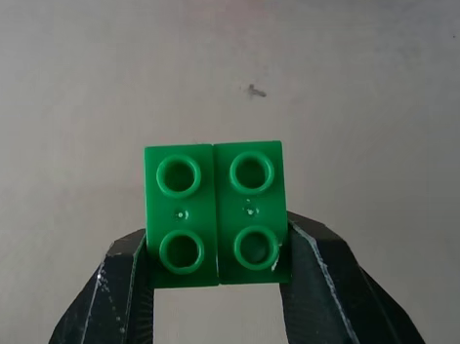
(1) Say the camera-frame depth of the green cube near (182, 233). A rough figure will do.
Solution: The green cube near (182, 233) is at a depth of 86 mm.
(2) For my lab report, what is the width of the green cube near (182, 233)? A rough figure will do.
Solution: The green cube near (182, 233) is roughly 16 mm across.
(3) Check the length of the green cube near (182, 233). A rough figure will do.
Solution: Measured along its longest side, the green cube near (182, 233) is about 32 mm.
